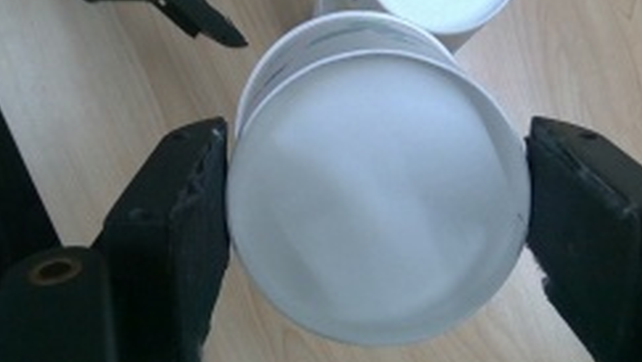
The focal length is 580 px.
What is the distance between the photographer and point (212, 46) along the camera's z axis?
0.346 metres

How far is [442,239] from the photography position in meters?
0.096

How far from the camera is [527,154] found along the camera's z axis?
100mm

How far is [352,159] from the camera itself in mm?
92

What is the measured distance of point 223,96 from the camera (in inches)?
13.79

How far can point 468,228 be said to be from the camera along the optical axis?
96mm

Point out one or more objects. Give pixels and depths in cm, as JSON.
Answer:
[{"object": "single white cup", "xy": [376, 194], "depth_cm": 9.4}]

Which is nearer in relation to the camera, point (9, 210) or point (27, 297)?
point (27, 297)

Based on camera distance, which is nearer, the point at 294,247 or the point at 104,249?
the point at 104,249

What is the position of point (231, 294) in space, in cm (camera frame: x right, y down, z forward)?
(-5.5, 6.9, 36.4)

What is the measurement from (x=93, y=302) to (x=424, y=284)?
0.054 m

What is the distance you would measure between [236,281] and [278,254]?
0.276 meters

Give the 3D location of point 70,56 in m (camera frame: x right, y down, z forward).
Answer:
(-0.153, -0.076, 0.345)

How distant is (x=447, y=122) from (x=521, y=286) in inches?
12.13

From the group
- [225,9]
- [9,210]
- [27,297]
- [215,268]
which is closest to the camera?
[27,297]

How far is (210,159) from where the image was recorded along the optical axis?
90 mm

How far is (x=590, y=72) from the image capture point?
35.5cm

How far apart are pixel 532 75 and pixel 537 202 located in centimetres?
28.4
